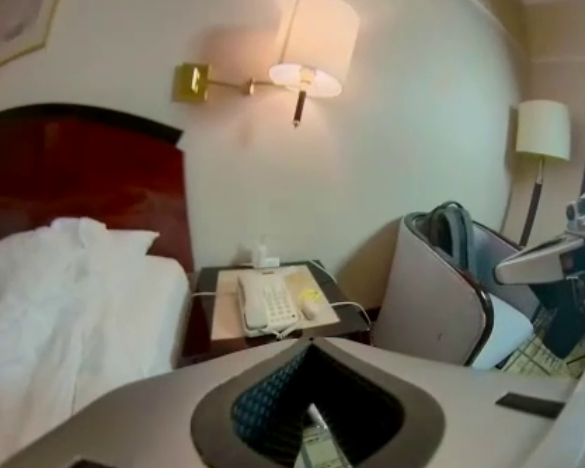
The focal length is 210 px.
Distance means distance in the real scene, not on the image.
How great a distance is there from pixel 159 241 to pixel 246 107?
1.934 ft

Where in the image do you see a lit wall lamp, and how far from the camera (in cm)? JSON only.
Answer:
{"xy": [317, 42], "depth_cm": 47.0}

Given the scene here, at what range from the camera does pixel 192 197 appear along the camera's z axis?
757mm

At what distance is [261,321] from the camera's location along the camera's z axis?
530 millimetres

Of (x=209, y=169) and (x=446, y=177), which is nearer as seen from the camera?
(x=209, y=169)

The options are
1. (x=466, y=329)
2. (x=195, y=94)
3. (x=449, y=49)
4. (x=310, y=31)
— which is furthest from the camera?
(x=449, y=49)

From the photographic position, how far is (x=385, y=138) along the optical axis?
855mm

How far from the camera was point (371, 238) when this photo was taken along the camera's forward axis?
1026 mm

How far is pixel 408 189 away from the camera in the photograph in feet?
3.219

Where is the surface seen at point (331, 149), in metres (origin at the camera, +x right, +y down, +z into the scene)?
(0.156, -0.344, 0.818)

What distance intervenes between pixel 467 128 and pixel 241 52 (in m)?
1.273

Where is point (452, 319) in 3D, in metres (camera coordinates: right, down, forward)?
(0.539, 0.298, 0.585)

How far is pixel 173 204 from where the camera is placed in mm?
729

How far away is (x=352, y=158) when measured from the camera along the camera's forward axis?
0.853 metres

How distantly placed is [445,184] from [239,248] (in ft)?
3.847

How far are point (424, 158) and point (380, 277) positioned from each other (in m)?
0.699

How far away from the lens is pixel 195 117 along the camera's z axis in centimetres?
65.8
